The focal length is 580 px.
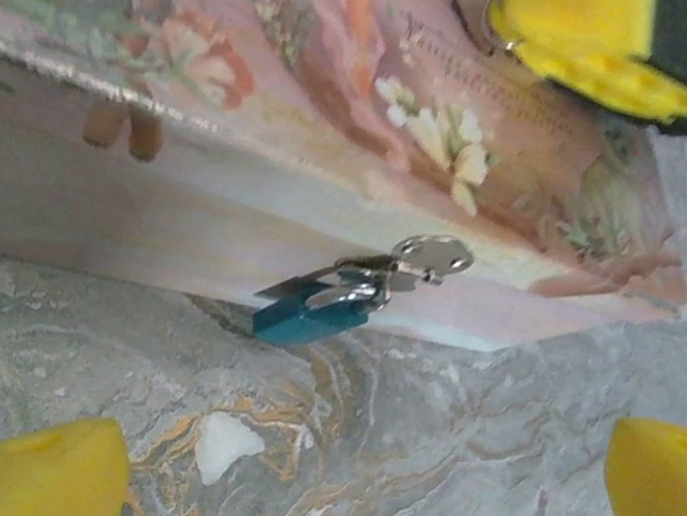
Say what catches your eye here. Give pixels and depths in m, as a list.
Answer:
- pink illustrated box [321,103]: 0.110 m
- small teal-blue padlock [306,315]: 0.152 m

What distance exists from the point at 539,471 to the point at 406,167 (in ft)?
0.613

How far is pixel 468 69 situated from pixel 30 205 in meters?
0.108

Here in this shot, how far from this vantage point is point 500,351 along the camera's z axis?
258 mm

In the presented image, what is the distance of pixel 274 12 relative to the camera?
109mm

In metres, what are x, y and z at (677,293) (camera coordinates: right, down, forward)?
(0.114, 0.012, 0.195)

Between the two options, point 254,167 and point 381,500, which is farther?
point 381,500

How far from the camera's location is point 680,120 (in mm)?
168

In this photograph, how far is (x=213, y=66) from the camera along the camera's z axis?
0.314 ft

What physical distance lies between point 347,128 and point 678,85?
0.296 ft

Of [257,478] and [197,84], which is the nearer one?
[197,84]

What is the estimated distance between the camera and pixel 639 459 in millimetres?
84

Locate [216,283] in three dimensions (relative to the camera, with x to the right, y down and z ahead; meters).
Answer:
(-0.036, 0.007, 0.163)

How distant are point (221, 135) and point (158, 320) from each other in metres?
0.093

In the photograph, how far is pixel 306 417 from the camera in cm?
19.4

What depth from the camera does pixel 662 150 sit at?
1.534 ft

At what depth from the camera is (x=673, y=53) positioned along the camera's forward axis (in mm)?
131
